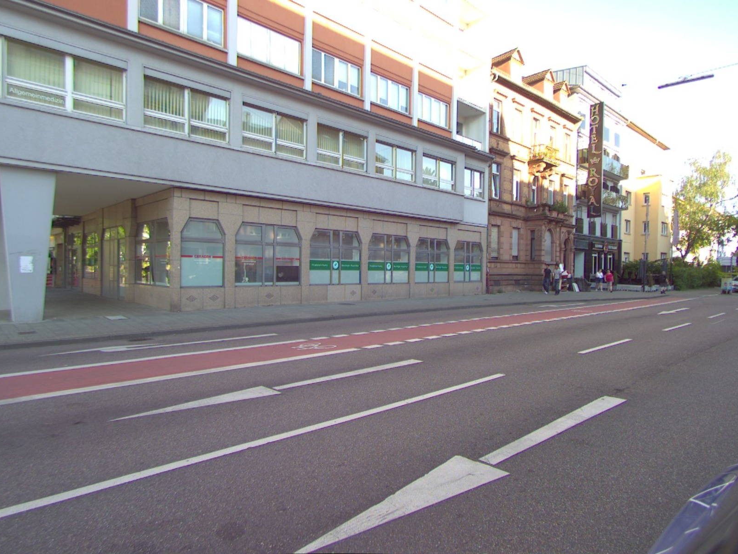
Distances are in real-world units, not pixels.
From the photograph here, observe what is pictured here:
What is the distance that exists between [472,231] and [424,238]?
12.5ft

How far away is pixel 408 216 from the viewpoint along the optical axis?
75.0 ft

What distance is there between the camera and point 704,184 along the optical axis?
49305 mm

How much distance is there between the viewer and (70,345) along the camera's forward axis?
933 centimetres

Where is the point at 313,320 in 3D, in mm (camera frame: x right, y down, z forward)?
(-1751, 1320, 14384)

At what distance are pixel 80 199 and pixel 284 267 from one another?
28.5 ft

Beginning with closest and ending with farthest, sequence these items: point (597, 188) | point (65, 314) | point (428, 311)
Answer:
point (65, 314)
point (428, 311)
point (597, 188)

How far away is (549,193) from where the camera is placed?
34.0 m

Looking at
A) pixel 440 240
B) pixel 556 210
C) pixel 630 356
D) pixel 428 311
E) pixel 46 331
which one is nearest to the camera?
pixel 630 356

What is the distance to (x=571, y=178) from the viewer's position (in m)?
36.7

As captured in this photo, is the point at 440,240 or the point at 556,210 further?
the point at 556,210

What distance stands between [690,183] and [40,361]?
58324mm

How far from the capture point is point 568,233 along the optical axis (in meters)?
36.1

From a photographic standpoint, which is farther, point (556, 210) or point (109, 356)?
point (556, 210)

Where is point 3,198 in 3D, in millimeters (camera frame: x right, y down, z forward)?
(-9533, -1978, 11292)

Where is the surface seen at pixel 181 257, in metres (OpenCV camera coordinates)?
(-6.27, -0.61, 14.87)

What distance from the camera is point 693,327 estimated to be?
13.4 m

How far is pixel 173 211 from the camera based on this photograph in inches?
571

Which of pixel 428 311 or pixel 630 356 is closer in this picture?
pixel 630 356

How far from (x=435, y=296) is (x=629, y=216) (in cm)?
3271

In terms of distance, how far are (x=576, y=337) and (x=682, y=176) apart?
161 ft

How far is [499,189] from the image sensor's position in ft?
97.1

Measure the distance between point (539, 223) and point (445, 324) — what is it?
68.1ft
